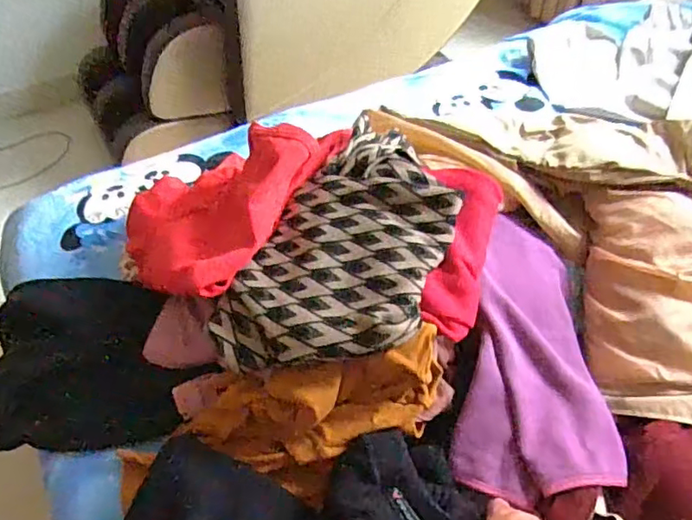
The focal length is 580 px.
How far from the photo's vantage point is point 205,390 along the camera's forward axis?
2.098ft

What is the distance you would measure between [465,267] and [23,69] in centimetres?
174.9

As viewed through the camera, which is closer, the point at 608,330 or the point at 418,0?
the point at 608,330

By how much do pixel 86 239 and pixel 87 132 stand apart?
1.25 m

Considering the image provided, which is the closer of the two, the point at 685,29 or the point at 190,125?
the point at 685,29

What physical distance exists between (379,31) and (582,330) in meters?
1.00

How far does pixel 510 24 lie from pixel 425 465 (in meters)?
1.91

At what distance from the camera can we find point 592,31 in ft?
3.67

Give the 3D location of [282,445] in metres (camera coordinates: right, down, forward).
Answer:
(-0.067, 0.194, 0.610)

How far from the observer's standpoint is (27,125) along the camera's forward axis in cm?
185.4

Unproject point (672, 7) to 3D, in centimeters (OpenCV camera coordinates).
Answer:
(65.0, -50.3, 115.6)

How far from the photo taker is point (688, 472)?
57.9 centimetres

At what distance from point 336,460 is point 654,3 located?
44.66 inches

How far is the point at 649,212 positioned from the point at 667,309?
11.5 centimetres

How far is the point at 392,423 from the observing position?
59.7 cm

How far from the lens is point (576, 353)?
659 millimetres

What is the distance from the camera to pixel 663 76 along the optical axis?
1.01 meters

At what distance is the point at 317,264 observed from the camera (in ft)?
1.98

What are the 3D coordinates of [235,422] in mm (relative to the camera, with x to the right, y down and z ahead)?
(-117, 173, 618)

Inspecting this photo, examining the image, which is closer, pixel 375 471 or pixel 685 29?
pixel 375 471

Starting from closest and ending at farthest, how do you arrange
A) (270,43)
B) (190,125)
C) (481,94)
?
(481,94) < (270,43) < (190,125)

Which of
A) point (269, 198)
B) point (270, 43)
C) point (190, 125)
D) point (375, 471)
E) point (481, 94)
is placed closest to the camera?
point (375, 471)

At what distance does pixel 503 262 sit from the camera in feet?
2.21
